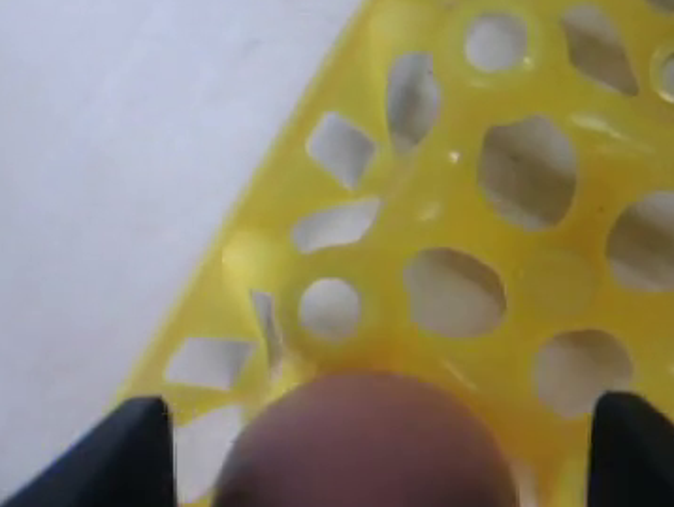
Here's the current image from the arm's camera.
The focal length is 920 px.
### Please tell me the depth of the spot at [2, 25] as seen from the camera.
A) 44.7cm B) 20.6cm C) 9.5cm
B

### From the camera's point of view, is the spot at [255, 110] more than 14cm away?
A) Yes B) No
A

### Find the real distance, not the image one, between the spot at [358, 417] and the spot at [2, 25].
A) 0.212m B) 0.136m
B

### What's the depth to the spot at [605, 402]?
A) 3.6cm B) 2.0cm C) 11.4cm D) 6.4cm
C

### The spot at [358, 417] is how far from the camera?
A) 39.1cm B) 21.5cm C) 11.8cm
C

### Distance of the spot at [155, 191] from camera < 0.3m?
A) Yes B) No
A

